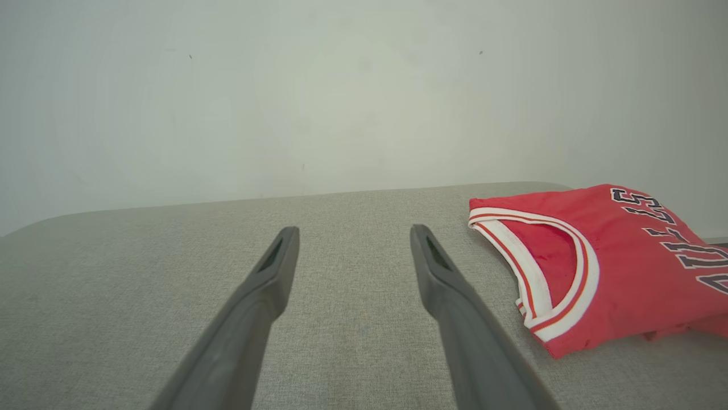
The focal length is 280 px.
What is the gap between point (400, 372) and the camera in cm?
20.1

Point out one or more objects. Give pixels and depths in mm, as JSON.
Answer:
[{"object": "jersey", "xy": [619, 257], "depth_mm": 216}]

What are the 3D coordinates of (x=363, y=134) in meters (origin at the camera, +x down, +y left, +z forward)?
(-0.202, 0.001, 0.614)

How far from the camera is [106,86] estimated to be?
1.881 feet

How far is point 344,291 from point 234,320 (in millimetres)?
201

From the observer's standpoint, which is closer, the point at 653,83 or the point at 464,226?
the point at 464,226

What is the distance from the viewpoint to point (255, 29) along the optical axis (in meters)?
0.523

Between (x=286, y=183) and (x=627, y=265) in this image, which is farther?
(x=286, y=183)

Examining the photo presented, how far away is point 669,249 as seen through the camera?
0.216m

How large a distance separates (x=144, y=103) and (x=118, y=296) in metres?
0.509

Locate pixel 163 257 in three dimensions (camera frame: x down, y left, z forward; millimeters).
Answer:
(38, 244, 336)

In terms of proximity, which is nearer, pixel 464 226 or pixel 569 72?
pixel 464 226

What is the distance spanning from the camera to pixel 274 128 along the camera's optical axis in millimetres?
611

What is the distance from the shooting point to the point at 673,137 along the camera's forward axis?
1.983 ft

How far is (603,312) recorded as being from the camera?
0.190 m

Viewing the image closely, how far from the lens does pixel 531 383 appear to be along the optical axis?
5.6 centimetres

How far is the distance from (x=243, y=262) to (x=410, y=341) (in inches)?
8.01
